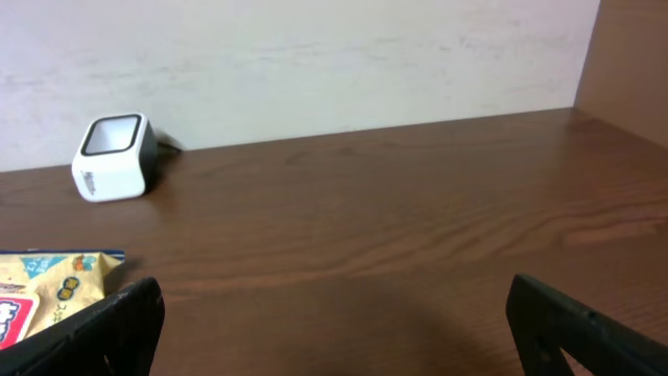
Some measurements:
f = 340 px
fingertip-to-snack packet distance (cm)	30.1
